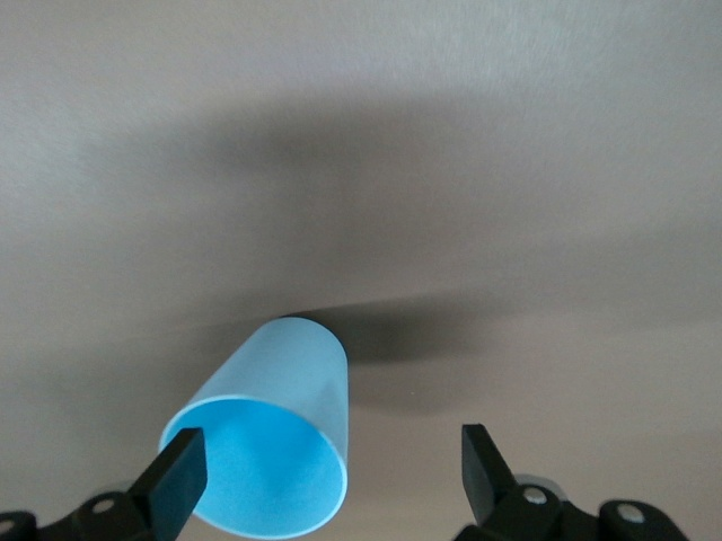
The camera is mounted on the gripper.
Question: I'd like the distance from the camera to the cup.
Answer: 22.5 cm

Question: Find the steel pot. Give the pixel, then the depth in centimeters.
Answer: no steel pot visible

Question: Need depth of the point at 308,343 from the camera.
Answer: 21.2 cm

